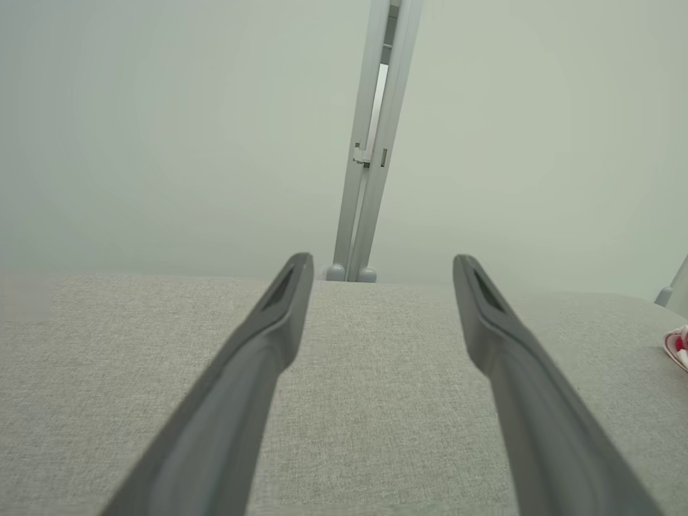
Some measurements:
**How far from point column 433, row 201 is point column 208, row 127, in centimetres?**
Roughly 45.0 centimetres in a straight line.

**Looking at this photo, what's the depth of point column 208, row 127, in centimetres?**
61.0 centimetres or so.

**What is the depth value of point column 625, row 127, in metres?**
Depth: 0.710 metres.

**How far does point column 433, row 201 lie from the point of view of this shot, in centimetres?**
It's 72.4 centimetres away.

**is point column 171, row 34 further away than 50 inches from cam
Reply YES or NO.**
NO.

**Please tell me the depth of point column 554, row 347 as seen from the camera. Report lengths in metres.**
It's about 0.376 metres away.

